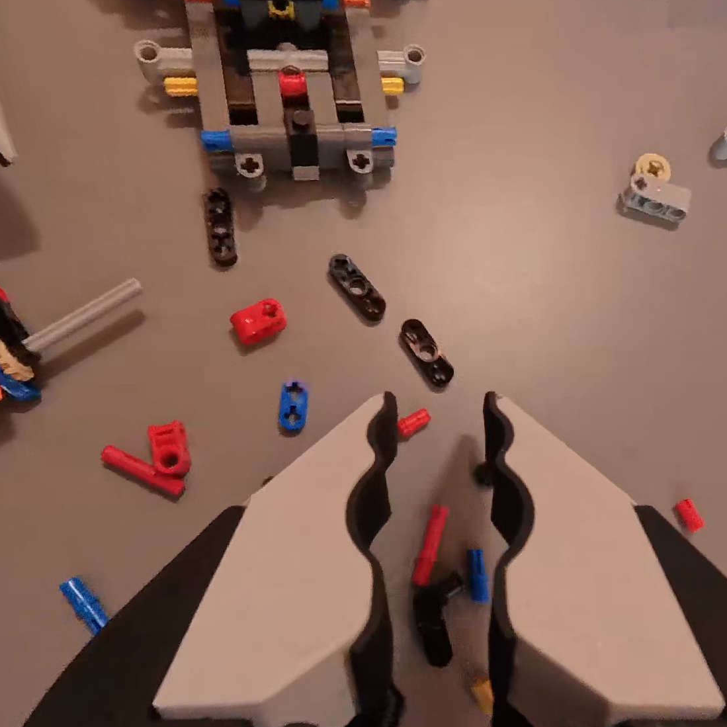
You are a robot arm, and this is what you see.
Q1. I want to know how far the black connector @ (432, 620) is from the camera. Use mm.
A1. 140

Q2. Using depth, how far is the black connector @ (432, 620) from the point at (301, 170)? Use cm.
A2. 14.2

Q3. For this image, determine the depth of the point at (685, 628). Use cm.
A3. 6.1

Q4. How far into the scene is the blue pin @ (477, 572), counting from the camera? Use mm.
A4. 145

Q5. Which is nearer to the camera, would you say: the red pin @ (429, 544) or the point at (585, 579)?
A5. point at (585, 579)

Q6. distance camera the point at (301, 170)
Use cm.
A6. 18.2

